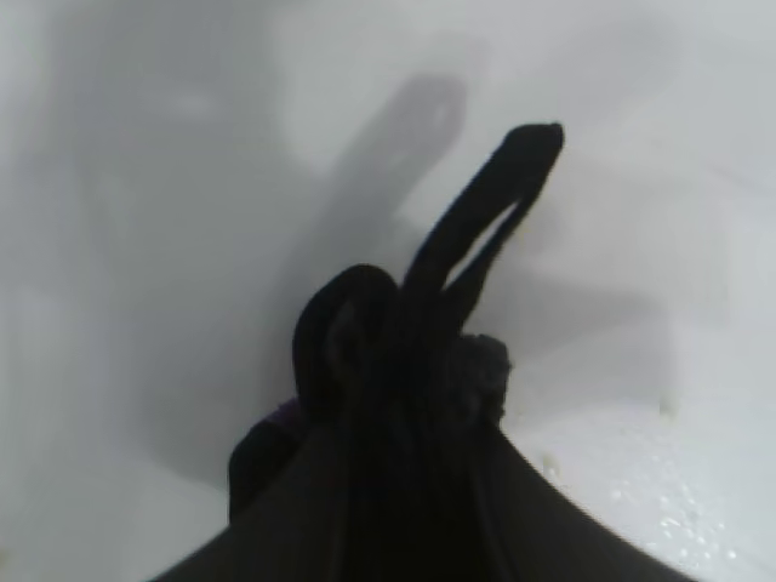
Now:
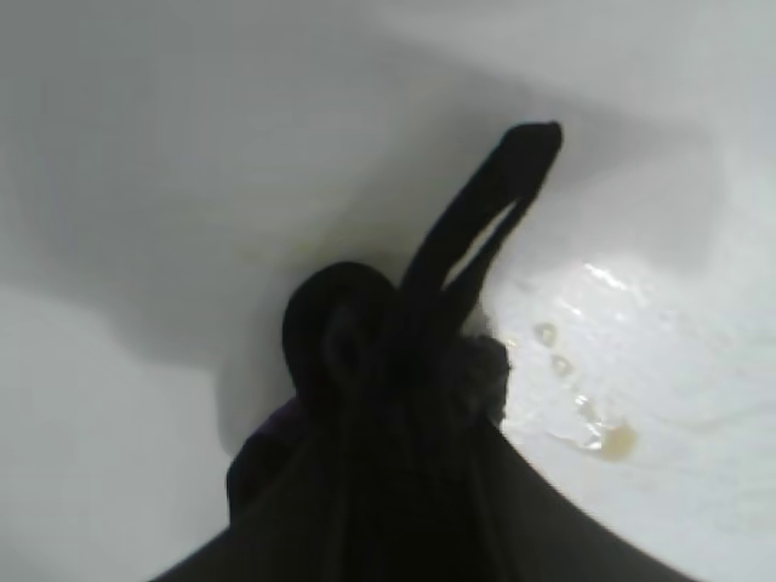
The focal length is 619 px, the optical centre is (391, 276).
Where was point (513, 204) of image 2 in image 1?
moved
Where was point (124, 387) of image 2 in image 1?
out of view
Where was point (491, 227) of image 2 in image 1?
moved
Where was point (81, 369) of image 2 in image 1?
out of view
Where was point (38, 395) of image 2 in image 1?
out of view
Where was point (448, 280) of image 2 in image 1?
moved
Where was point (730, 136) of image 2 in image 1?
out of view
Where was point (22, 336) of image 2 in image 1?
out of view
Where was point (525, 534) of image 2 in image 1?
on the gripper
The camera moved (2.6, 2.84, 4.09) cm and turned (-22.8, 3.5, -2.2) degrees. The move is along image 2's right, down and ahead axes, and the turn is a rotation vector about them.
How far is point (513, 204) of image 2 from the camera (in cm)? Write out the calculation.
Match in image 1: it moved, so can't triangulate
Depth by eye ≈ 12.0 cm
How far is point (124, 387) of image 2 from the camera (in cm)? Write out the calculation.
Match in image 1: out of view, so can't triangulate
Depth by eye ≈ 13.1 cm
